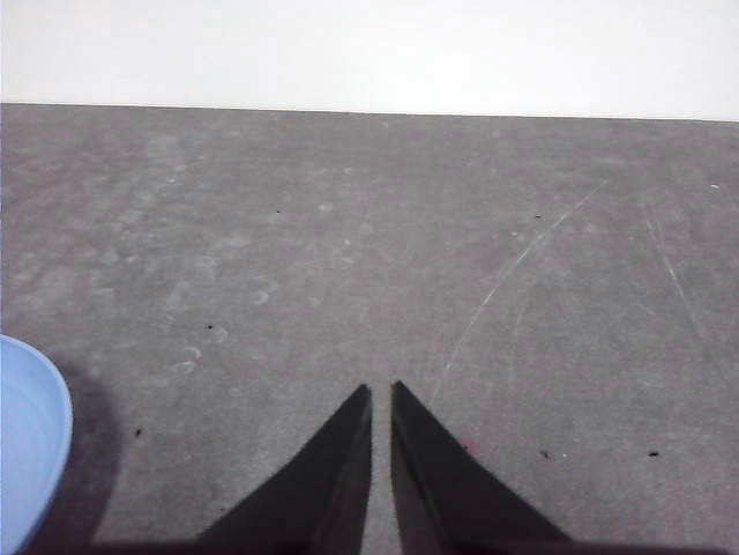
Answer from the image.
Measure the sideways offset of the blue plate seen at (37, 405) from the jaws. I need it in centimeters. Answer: Something like 16.4 centimeters to the left.
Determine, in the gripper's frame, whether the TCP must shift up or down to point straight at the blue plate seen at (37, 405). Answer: Move down.
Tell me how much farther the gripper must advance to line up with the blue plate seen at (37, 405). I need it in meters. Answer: About 0.107 meters, forward only.
